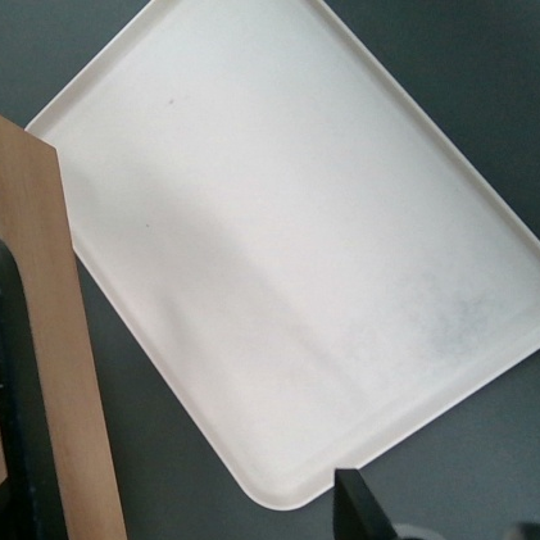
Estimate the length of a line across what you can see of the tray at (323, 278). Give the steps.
True size ~ 27.4 cm
Edge pixels: (128, 326), (427, 118)
Size in pixels = sqrt((427 - 128)**2 + (326 - 118)**2) = 364 px
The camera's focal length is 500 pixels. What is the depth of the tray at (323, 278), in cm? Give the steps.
Distance from the camera = focal length * true size / size in pixels = 500 * 27.4 / 364 = 37.6 cm
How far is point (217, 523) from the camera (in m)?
0.40
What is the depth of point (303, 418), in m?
0.38
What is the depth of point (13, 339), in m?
0.13
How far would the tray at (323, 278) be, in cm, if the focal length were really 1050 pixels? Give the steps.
Distance from the camera = focal length * true size / size in pixels = 1050 * 27.4 / 364 = 79.0 cm
